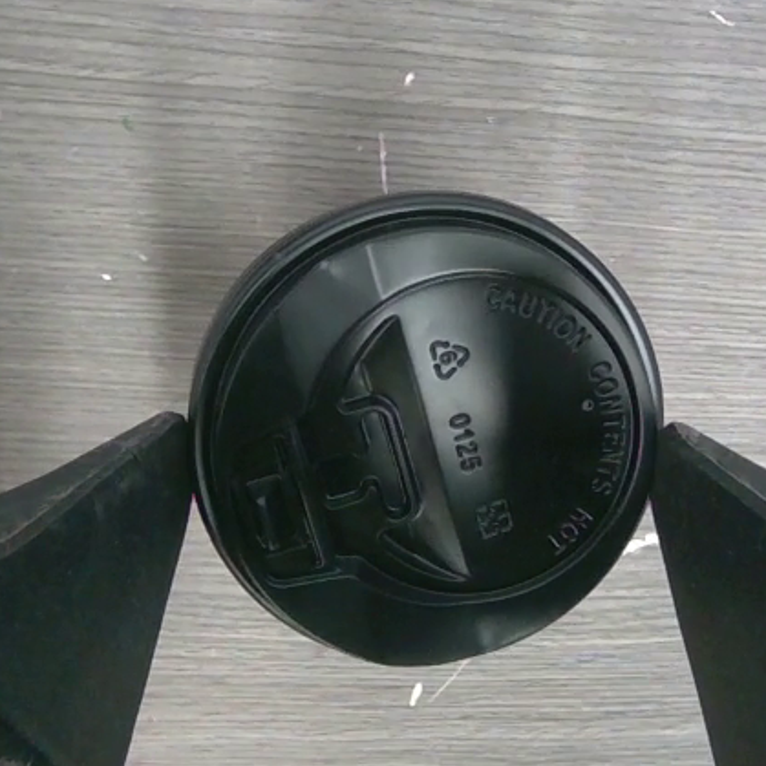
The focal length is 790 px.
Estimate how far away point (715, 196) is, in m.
0.245
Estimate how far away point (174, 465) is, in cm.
14.0
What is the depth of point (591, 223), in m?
0.242
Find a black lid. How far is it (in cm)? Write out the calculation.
Position in the image: (425, 393)
Edges: (409, 194), (446, 660)
Apparent span = √((446 − 409)² + (660 − 194)²) = 467 px
True span ≈ 8.6 cm
Depth = focal length × true span / apparent span = 790 × 8.6 / 467 = 14.5 cm
